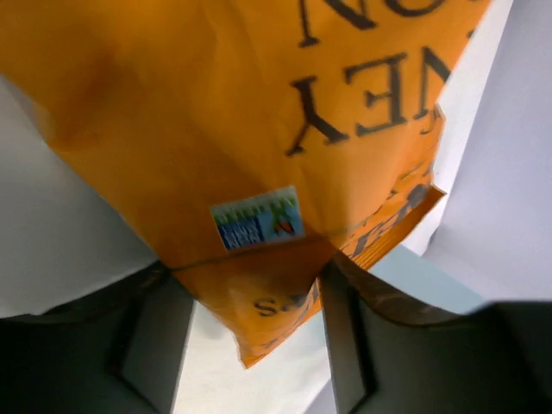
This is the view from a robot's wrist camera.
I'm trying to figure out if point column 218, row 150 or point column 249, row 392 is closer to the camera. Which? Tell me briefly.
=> Point column 218, row 150.
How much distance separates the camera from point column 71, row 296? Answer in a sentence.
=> The camera is 5 inches from point column 71, row 296.
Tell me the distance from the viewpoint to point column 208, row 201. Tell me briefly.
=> 4 inches from the camera.
